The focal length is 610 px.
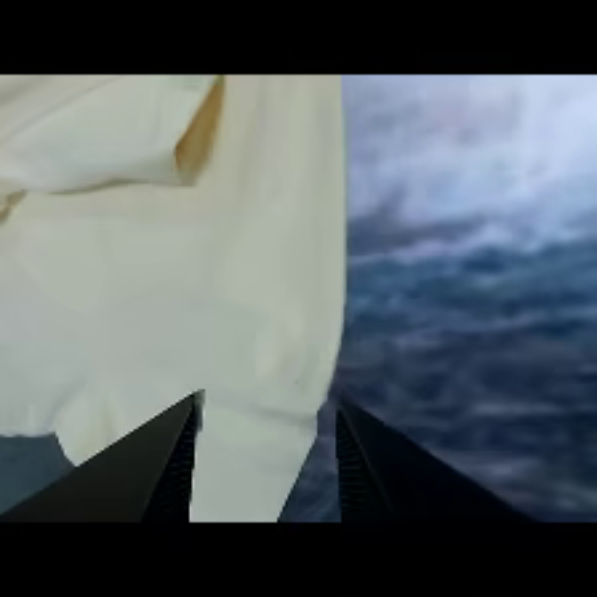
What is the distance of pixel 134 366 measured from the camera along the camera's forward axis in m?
0.368

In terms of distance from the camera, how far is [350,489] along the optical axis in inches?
5.85

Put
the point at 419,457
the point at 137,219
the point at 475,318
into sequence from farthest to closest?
the point at 137,219
the point at 475,318
the point at 419,457

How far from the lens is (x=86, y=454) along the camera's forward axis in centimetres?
40.4

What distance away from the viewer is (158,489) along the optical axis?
12.5 centimetres

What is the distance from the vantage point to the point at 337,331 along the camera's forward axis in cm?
28.3

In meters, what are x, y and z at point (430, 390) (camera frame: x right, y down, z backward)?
(0.074, 0.025, -0.265)

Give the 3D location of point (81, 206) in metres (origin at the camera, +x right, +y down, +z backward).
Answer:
(-0.106, -0.075, -0.363)

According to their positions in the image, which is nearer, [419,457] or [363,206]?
[419,457]

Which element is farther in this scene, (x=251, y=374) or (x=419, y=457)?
(x=251, y=374)

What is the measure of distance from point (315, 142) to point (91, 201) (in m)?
0.153

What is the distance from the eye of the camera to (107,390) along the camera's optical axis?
38.6 cm

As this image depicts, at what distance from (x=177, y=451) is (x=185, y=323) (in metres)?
0.202

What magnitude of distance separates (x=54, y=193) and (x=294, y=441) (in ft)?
0.688

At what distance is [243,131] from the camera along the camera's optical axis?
0.939 feet

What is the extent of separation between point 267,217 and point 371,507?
186 millimetres

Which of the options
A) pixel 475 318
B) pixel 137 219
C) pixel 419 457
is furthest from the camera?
pixel 137 219

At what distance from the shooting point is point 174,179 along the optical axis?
0.316 metres

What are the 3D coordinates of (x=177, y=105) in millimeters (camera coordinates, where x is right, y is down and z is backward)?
(-39, -109, -293)

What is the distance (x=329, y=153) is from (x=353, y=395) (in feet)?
0.365

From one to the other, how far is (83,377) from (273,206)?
18.4 cm

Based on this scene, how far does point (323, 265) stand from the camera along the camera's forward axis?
0.913 feet

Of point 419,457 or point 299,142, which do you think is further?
point 299,142
